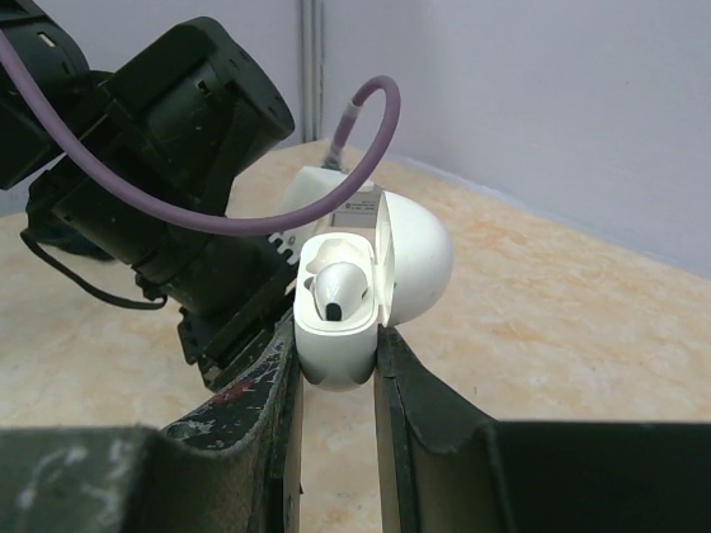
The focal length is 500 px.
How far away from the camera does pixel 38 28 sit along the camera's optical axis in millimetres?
236

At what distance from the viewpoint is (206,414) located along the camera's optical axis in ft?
0.275

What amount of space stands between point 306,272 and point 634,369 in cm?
39.1

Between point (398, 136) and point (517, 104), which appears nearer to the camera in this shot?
point (517, 104)

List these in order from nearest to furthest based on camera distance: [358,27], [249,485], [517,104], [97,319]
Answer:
1. [249,485]
2. [97,319]
3. [517,104]
4. [358,27]

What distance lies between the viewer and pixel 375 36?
809 mm

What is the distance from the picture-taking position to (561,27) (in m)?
0.586

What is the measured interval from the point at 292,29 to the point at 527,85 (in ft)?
1.474

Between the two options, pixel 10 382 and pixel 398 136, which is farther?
pixel 398 136

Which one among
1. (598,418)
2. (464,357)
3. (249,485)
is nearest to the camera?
(249,485)

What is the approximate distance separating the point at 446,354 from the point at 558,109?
382 millimetres

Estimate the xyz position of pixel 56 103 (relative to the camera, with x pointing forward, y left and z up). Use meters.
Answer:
(0.226, 0.136, 0.074)

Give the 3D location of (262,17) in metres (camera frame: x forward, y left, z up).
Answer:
(0.830, 0.156, 0.418)

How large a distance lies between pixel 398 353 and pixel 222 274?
177 mm

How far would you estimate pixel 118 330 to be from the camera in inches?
17.48

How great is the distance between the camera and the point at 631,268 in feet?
1.850

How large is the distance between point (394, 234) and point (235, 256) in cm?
17.6

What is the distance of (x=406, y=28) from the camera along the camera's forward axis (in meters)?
0.757

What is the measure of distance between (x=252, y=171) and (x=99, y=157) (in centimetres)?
56.7

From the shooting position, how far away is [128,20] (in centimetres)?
69.4

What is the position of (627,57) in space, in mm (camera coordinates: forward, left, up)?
(543, -302, 232)

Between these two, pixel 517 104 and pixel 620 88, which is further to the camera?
pixel 517 104

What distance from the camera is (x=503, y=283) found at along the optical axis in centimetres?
52.9
